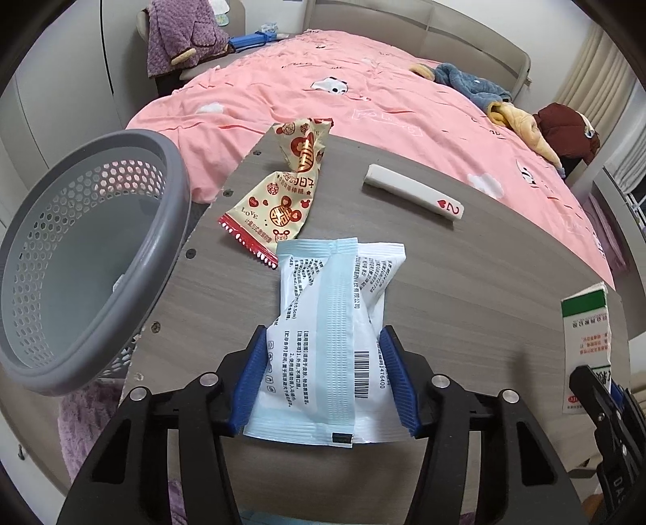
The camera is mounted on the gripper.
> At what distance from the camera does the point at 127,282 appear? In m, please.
0.108m.
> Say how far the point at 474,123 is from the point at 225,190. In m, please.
0.736m.
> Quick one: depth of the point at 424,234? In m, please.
0.188m.
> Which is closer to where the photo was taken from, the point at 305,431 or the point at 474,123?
The point at 305,431.
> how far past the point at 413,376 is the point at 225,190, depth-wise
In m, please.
0.098m.
